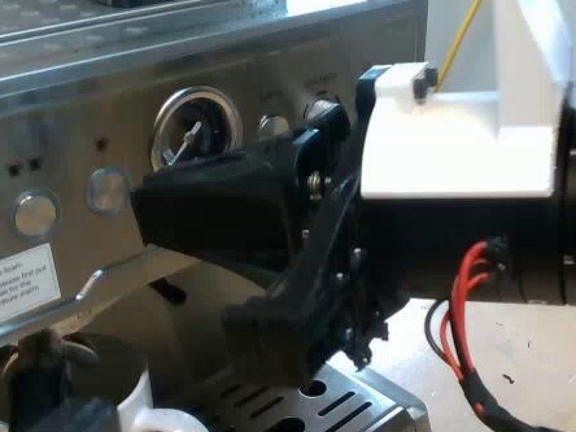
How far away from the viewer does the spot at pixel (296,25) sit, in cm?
35.0 cm.
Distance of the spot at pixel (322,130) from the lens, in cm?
24.8 cm.
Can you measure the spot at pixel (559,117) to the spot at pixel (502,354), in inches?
19.4 in.
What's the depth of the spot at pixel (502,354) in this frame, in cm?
65.3 cm.
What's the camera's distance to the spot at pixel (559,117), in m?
0.194 m.
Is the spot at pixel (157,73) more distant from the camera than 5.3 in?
Yes.
